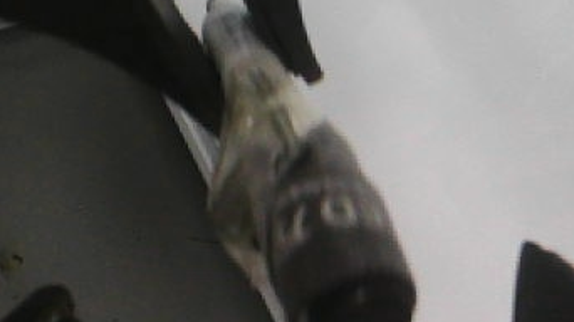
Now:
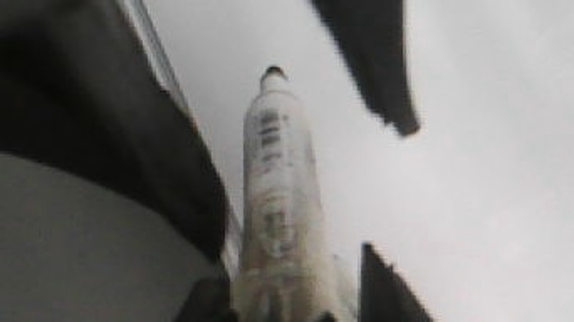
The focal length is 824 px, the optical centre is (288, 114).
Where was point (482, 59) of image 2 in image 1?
[479, 55]
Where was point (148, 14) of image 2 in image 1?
hidden
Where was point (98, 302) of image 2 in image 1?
out of view
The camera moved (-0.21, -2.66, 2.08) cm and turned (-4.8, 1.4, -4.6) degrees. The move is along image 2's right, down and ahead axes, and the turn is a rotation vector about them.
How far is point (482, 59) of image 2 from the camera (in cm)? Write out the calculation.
Same point in image 1: (479, 55)
Lens distortion: small
With the camera's turn undone = (479, 55) rotated by (4.8, -1.4, 4.6) degrees = (466, 0)
Disparity in y = 0 - 59 = -59 px
Pixels from centre = 0 - 114 = -114 px
Depth = (focal length · move down - pixels from centre · move ahead) / disparity = (824 · (-2.66) - (-114) · 2.08) / (-59) = (-2191.84 - (-237.12)) / (-59) = -1954.72 / (-59) = 33.1 cm
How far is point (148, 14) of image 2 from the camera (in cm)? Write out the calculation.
Same point in image 1: hidden, so can't triangulate
Depth by eye ≈ 46.1 cm
